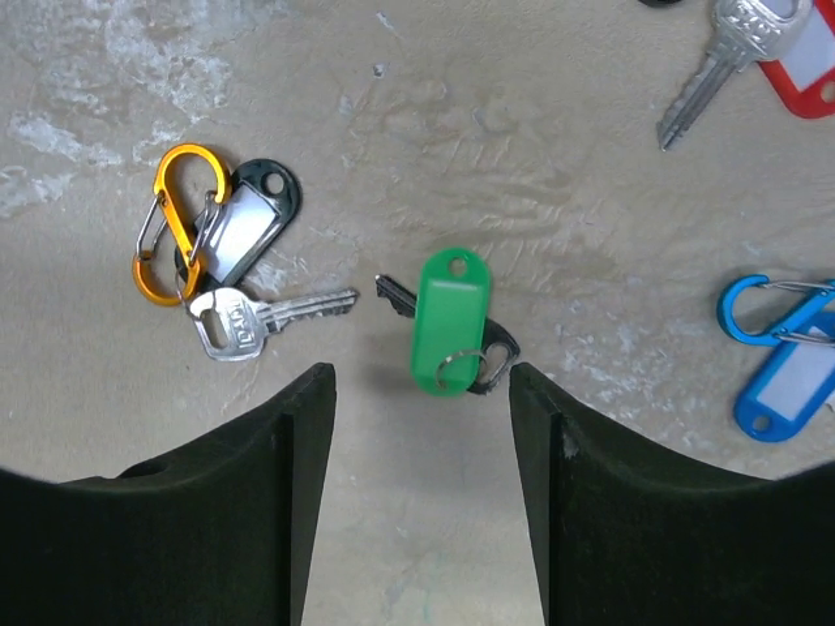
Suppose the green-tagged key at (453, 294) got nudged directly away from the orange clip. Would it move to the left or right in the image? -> Right.
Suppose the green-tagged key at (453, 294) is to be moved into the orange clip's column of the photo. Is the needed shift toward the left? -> Yes.
